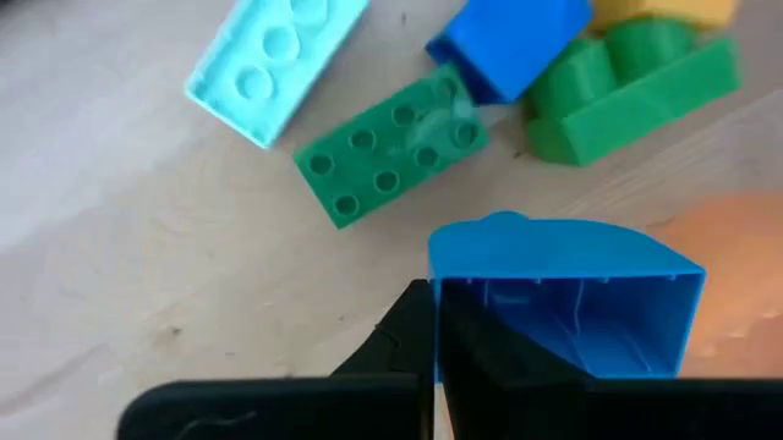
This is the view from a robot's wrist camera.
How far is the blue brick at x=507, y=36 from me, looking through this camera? around 12.1 cm
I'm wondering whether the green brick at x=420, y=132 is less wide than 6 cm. yes
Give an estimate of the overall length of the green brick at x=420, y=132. around 6.2 cm
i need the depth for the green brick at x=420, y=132 around 13.7 cm
